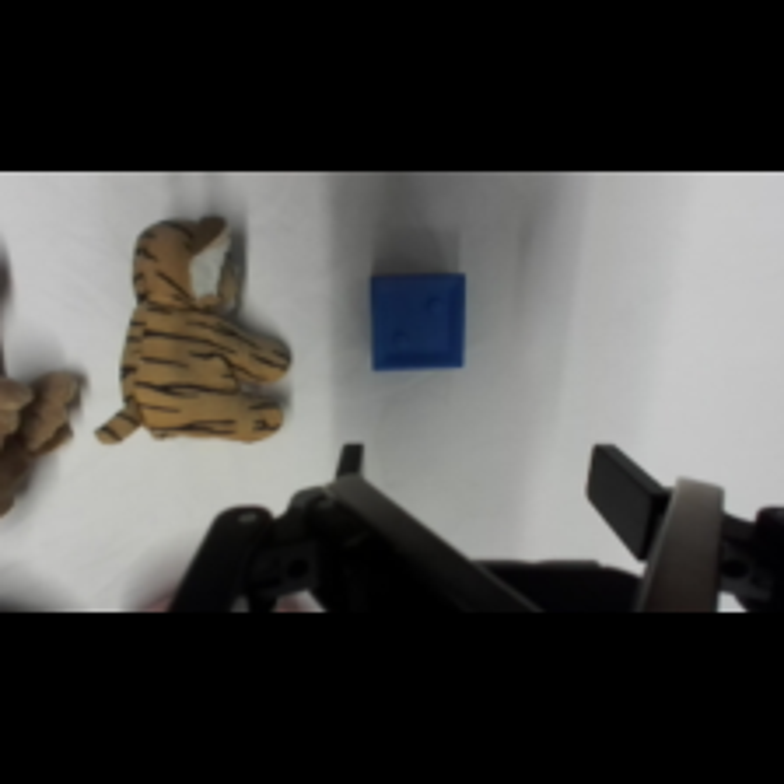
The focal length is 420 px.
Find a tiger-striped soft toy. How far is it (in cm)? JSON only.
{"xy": [187, 372], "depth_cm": 23.5}
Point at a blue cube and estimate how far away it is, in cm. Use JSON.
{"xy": [418, 320], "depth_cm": 25.1}
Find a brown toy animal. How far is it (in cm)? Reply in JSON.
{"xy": [33, 421], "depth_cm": 27.3}
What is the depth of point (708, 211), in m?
0.288
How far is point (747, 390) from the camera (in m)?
0.324
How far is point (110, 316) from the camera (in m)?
0.283
